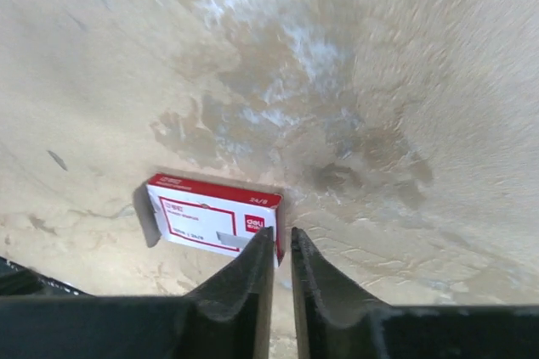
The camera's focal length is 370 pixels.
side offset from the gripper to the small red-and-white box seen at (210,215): 3.4 cm to the left.
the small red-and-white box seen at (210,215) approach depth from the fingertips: 3.2 cm.
